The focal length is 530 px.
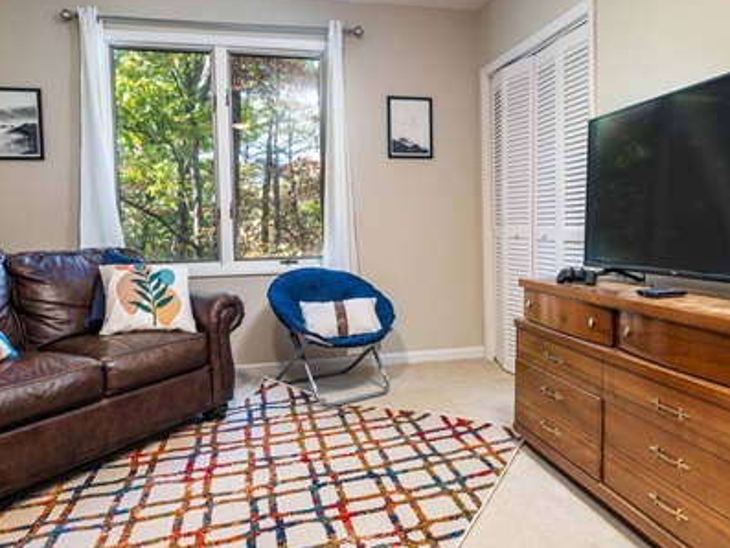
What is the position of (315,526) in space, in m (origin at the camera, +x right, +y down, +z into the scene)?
(-0.16, 0.85, 1.86)

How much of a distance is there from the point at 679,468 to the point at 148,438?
2.26 meters

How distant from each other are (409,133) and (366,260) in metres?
0.98

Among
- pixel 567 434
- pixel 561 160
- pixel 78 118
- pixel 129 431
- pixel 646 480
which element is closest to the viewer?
pixel 646 480

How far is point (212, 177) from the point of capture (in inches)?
143

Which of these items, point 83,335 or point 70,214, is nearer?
point 83,335

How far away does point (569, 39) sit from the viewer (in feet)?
8.99

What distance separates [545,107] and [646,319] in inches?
70.2

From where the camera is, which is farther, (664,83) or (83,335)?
(83,335)

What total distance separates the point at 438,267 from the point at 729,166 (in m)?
2.49

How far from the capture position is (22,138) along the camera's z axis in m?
3.37

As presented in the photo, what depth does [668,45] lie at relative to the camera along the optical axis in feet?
6.72

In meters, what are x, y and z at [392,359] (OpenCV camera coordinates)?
(0.21, 0.62, 3.94)

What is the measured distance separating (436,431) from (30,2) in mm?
3531

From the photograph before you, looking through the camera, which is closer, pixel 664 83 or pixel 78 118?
pixel 664 83

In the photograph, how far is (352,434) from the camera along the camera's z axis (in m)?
2.63

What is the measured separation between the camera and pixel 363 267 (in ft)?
12.6

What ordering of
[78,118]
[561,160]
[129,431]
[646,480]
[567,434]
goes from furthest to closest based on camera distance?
[78,118] > [561,160] > [129,431] > [567,434] > [646,480]

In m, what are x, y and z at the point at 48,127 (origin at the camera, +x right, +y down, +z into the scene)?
(-2.01, -0.94, 3.40)

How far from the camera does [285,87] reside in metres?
3.70

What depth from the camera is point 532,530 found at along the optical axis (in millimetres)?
1798

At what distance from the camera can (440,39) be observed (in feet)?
12.4

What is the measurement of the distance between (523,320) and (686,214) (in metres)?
0.87
